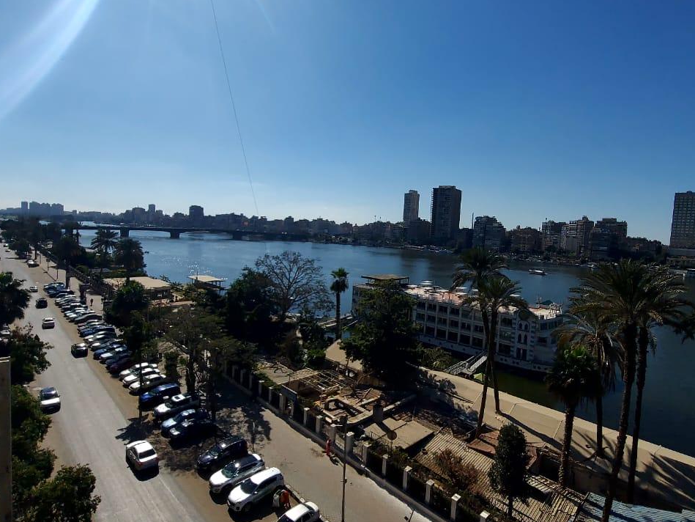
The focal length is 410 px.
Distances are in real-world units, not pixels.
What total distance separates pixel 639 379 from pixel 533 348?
2364 centimetres

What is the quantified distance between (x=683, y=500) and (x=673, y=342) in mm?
38516

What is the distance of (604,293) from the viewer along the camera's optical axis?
35.1 ft

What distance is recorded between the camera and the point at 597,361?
487 inches

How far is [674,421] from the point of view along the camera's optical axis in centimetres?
2433

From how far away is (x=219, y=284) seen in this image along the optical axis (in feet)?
167

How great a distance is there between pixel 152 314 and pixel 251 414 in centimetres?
1345

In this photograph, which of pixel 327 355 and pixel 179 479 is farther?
pixel 327 355

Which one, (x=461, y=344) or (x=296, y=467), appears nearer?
(x=296, y=467)

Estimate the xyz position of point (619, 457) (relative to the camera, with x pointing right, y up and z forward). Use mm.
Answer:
(7303, -5275, 10203)

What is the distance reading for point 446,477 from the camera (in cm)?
1245

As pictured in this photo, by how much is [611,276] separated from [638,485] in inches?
329

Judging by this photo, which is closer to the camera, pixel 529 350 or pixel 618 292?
pixel 618 292

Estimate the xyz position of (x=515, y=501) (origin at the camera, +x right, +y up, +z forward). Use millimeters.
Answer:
(4942, -7021, 11440)

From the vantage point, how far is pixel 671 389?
1151 inches

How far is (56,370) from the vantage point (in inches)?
900

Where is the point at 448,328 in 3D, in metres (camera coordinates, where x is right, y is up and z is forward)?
(10.10, -6.66, 39.49)

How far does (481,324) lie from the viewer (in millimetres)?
37508

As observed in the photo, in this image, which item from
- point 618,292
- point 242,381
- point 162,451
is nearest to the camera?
point 618,292

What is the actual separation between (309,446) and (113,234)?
71.9 meters

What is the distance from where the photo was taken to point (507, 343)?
34.7 m

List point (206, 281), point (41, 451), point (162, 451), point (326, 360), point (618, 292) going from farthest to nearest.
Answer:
point (206, 281), point (326, 360), point (162, 451), point (41, 451), point (618, 292)

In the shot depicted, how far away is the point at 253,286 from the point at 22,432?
16570 millimetres
